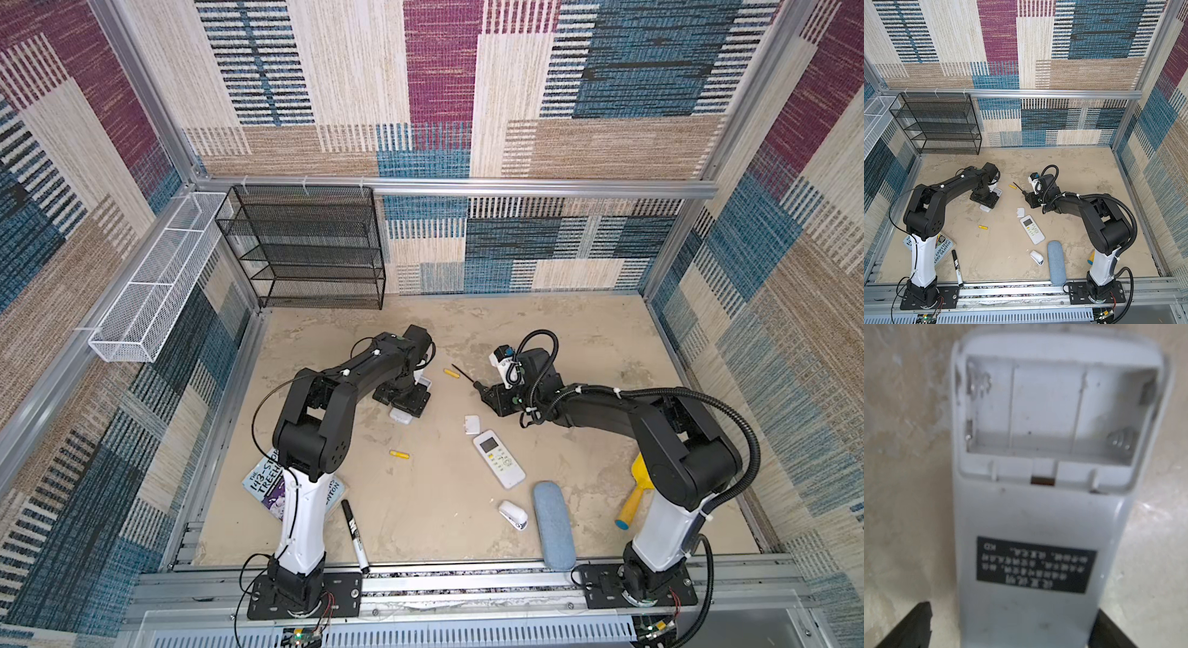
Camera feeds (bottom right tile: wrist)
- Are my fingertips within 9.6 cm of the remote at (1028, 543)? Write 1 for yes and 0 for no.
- 1
